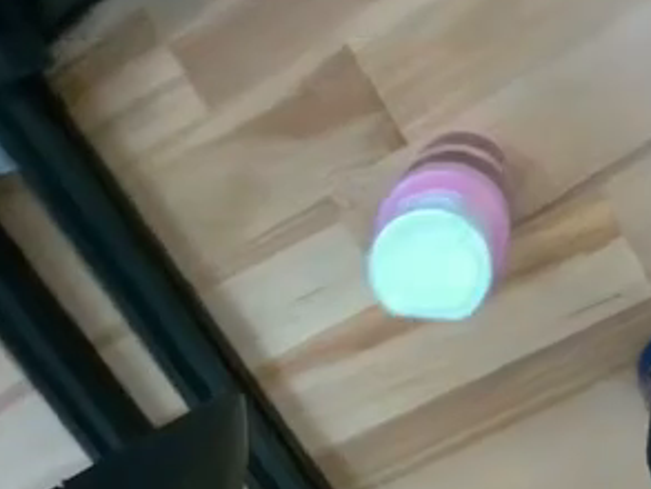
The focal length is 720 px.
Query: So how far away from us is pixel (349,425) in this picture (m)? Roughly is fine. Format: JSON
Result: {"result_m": 0.28}
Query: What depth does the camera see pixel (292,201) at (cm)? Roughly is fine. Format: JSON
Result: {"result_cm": 26}
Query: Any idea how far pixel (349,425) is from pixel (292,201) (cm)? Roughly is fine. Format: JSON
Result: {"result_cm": 9}
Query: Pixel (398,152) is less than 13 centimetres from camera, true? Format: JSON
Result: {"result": false}
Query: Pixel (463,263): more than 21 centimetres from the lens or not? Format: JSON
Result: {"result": false}
